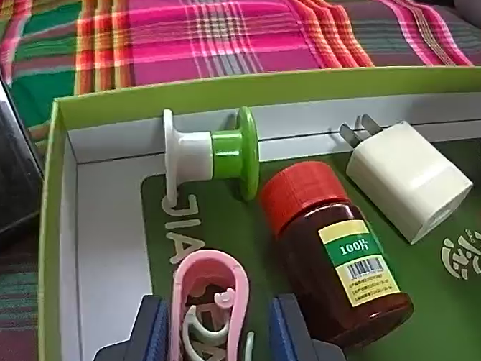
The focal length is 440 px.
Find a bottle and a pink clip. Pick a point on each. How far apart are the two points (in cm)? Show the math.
Bottle: at (349, 296), depth ≈ 11.1 cm
Pink clip: at (206, 267), depth ≈ 13.0 cm
Offset across the image ≈ 3.8 cm
Depth offset = 13.0 - 11.1 = 1.9 cm
Distance = √(offset across the image² + depth offset²) = √(3.8² + 1.9²) = 4.2 cm
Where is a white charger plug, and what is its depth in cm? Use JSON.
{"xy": [409, 180], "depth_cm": 14.8}
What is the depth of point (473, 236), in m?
0.156
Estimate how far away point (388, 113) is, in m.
0.184
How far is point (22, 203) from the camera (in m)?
0.154
